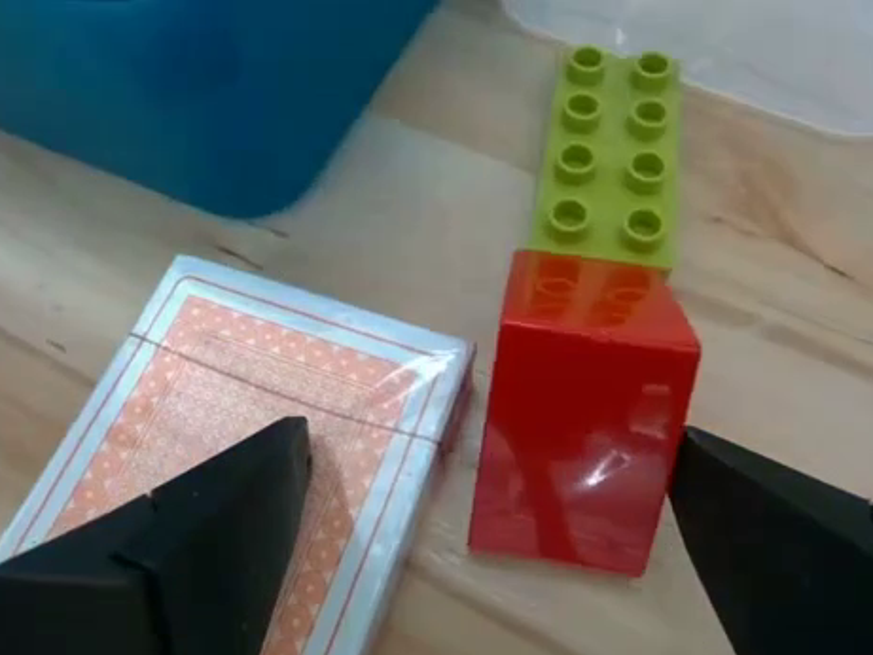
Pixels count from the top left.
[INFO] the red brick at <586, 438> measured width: 0.030 m
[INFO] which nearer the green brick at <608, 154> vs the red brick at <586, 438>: the red brick
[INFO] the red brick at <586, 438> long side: 0.061 m
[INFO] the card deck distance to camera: 0.117 m
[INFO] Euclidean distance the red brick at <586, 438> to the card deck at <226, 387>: 0.067 m
